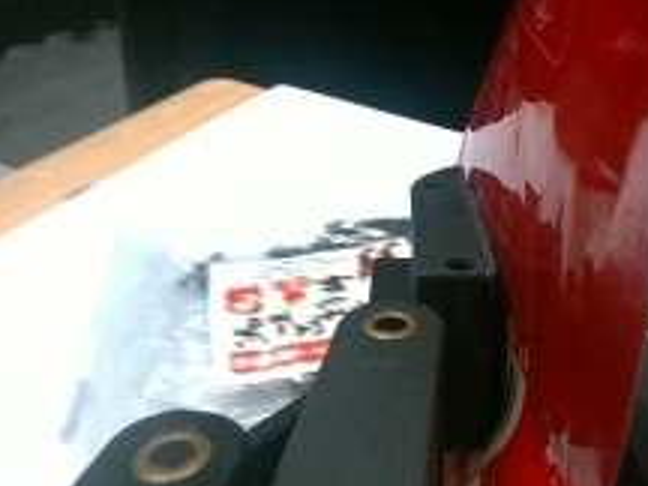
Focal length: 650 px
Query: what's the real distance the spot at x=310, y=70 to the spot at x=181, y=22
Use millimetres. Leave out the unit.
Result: 334
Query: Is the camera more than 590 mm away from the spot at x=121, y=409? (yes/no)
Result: no
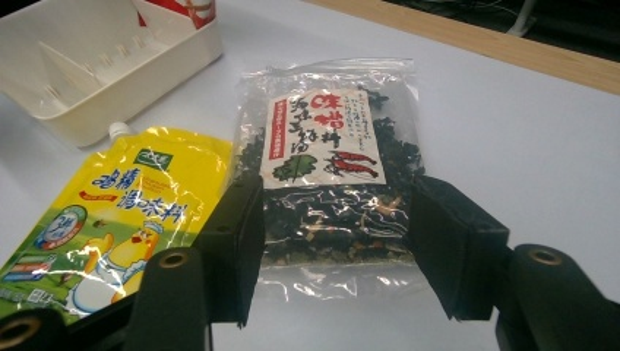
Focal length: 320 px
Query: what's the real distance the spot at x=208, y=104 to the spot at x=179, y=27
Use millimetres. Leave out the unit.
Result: 114
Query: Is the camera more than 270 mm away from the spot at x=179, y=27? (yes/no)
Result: yes
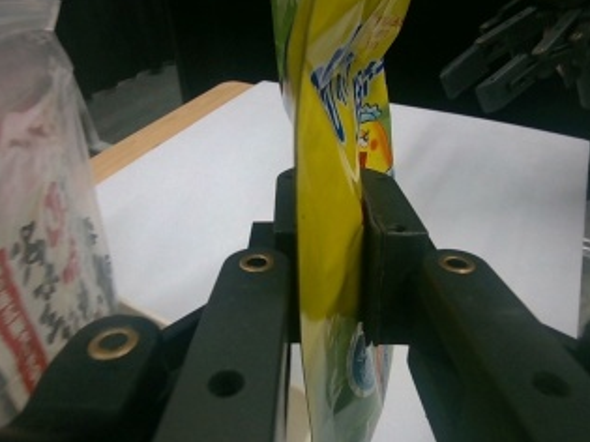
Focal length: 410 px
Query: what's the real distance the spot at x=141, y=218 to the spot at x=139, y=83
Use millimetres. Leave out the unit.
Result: 2500
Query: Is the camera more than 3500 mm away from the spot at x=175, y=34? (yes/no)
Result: no
